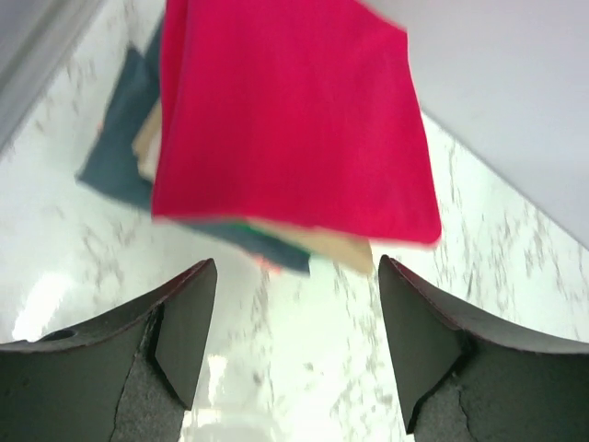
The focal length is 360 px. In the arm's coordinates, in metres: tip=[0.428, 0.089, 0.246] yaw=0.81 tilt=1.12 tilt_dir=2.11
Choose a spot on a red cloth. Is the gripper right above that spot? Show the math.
Red cloth: pixel (293, 124)
Going straight down, the gripper lands at: (182, 278)
Error right in the picture ≈ 0.043 m
Error up in the picture ≈ 0.107 m
Picture right, in the arm's axes = (cos(yaw), sin(yaw)) = (cos(0.81), sin(0.81)) = (0.689, 0.724)
Picture up, in the arm's axes = (-sin(yaw), cos(yaw)) = (-0.724, 0.689)
Move = error right × picture right + error up × picture up = 0.043 × (0.689, 0.724) + 0.107 × (-0.724, 0.689) = (-0.048, 0.105) m
Goal = tip + move = (0.428, 0.089) + (-0.048, 0.105) = (0.380, 0.194) m
Length of the move = √((-0.048)² + 0.105²) = 0.115 m
Lined up (within 0.02 m)? 0.115 ≥ 0.02, so no
